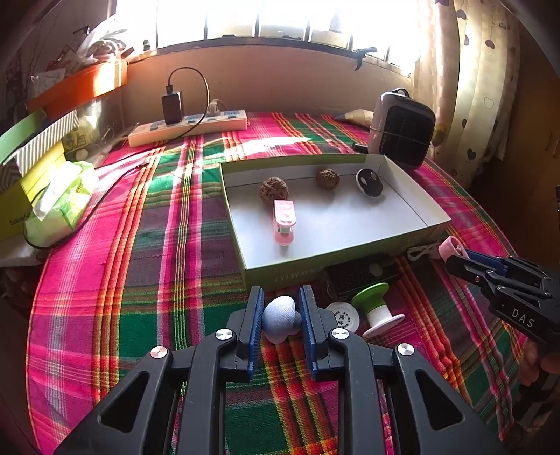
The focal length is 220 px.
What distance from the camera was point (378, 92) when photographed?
1.747 ft

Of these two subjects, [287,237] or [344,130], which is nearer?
[287,237]

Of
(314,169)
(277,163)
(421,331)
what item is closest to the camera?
(421,331)

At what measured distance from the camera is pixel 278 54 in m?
0.427

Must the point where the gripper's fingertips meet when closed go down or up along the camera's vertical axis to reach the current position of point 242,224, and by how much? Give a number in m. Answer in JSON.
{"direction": "up", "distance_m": 0.047}

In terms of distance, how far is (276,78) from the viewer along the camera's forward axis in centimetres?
47.7

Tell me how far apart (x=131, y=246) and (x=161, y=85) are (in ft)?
1.670

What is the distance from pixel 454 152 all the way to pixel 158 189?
3.418 ft

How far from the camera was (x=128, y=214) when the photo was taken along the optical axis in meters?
0.210

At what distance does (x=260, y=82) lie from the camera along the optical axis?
48.0cm

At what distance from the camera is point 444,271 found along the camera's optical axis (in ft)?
0.623

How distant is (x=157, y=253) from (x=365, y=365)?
0.189 m

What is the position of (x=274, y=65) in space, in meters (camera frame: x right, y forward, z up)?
(-0.015, 0.451, 0.470)

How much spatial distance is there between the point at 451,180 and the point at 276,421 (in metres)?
0.535

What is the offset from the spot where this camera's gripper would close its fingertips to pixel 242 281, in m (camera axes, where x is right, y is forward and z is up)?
(-0.030, 0.037, 0.000)

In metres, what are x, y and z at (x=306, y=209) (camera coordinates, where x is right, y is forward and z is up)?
(0.028, 0.231, 0.030)

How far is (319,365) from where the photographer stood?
0.220 feet

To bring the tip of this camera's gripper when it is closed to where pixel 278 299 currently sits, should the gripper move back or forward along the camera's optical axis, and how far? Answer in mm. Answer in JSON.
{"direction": "back", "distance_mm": 21}

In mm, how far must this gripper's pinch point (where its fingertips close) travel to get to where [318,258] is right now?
38

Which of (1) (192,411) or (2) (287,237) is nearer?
(1) (192,411)

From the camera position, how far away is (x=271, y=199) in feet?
0.703

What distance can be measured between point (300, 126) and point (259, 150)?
0.577 ft

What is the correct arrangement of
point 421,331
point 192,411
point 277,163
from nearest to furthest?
point 192,411, point 421,331, point 277,163

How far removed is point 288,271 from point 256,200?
4.48 inches

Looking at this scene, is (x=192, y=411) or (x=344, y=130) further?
(x=344, y=130)

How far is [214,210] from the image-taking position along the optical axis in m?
0.222

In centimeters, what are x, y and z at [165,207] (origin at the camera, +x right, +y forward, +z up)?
(-13.1, 22.1, 3.5)
